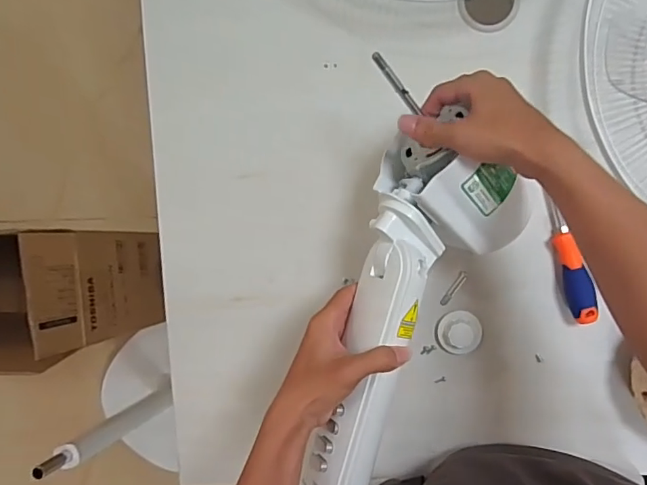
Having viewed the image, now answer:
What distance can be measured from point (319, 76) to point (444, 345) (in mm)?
344

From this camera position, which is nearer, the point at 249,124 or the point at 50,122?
the point at 249,124

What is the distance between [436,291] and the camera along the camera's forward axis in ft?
1.935

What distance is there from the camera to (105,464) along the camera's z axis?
159.9 centimetres

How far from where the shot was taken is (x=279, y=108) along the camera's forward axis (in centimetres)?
61.4

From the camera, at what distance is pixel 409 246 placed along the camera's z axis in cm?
46.0

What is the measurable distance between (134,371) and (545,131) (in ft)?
4.457

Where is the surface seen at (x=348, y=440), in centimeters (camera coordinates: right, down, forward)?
(2.5, 17.9, 44.8)

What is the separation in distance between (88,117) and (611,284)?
1446 mm

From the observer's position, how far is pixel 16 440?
167.8 cm

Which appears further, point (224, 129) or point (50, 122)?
point (50, 122)

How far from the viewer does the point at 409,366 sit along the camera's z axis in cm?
59.4

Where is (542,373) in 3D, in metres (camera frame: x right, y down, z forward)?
(0.262, 0.156, 0.566)

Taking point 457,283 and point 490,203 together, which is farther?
point 457,283

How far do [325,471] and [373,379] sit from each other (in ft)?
0.319

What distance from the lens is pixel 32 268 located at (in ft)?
2.837

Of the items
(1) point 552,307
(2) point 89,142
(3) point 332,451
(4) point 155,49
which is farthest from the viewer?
(2) point 89,142

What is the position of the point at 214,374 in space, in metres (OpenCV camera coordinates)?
(-0.124, 0.158, 0.621)

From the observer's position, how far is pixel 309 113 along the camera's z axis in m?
0.609

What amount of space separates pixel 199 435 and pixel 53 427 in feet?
4.252

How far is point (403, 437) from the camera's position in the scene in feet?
1.937

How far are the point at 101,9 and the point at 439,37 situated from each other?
112.1 centimetres

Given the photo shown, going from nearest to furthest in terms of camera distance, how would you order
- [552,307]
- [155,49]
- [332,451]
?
[332,451] < [552,307] < [155,49]
